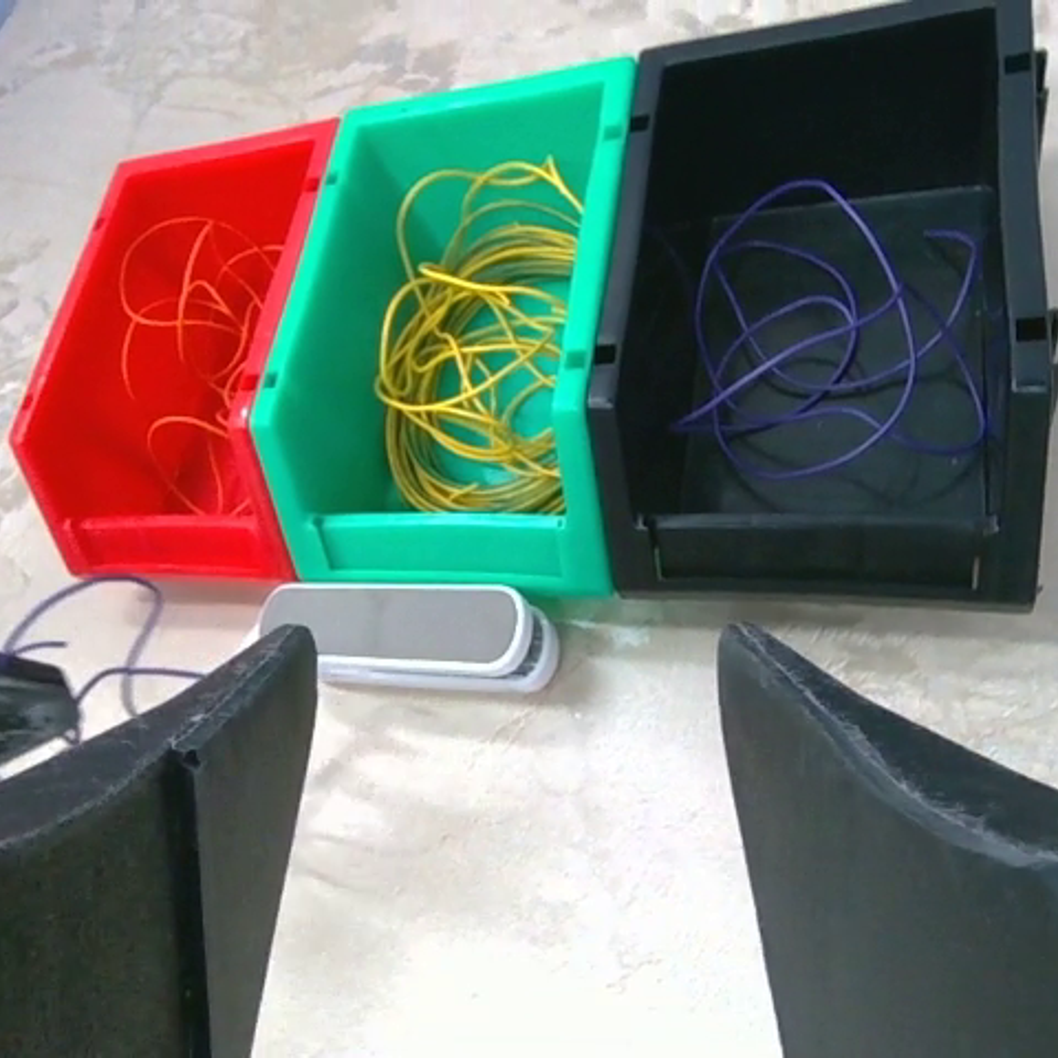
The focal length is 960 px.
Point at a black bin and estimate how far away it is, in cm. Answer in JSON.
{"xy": [880, 100], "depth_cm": 31.6}
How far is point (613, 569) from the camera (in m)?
0.302
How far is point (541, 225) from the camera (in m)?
0.392
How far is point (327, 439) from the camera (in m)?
0.349
